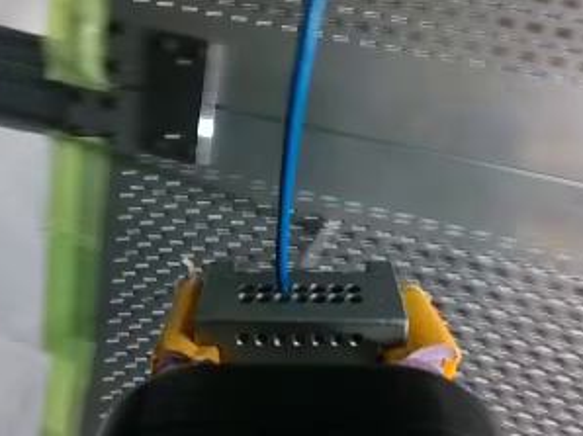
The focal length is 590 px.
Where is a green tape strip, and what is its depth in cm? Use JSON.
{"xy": [81, 157], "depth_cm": 50.8}
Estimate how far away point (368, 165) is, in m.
0.460
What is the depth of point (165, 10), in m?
0.462
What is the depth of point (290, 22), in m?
0.445
